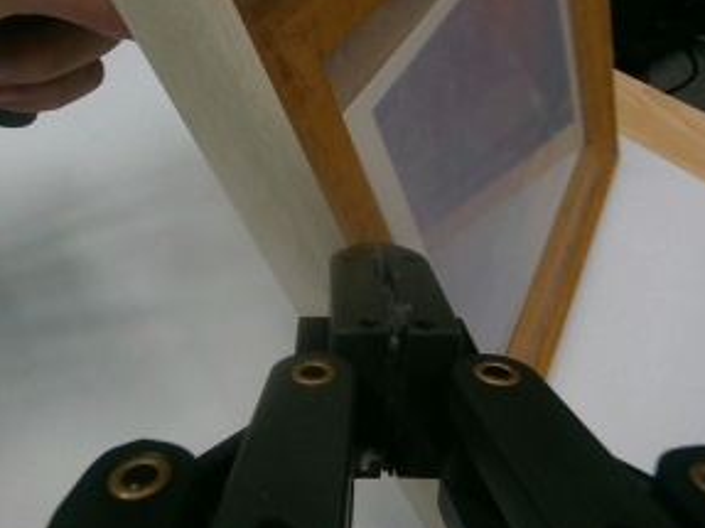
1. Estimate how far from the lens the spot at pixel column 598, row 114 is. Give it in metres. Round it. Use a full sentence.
The estimated depth of the spot at pixel column 598, row 114 from the camera is 0.31 m.
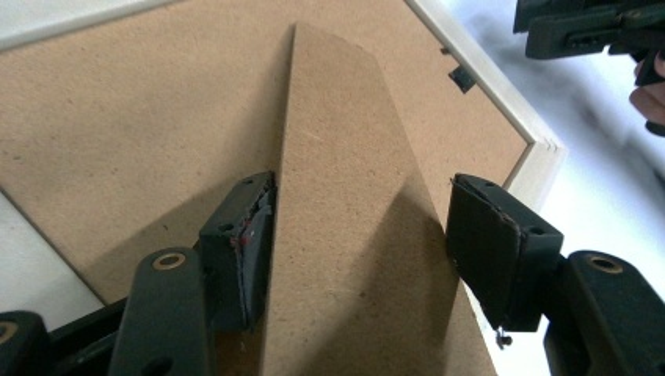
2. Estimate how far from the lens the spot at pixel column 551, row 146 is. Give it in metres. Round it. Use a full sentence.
The estimated depth of the spot at pixel column 551, row 146 from the camera is 0.20 m.
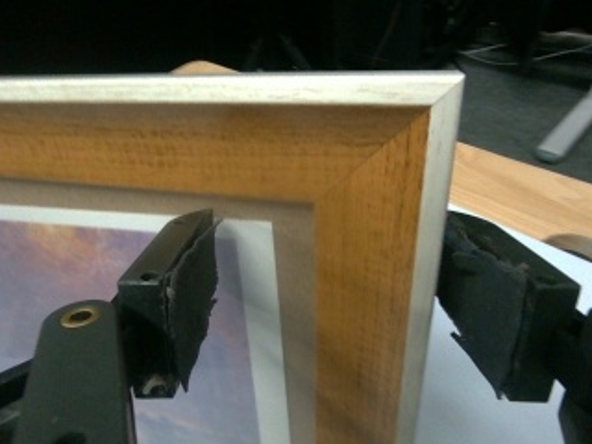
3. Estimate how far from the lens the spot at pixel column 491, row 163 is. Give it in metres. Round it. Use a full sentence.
The estimated depth of the spot at pixel column 491, row 163 from the camera is 0.36 m.
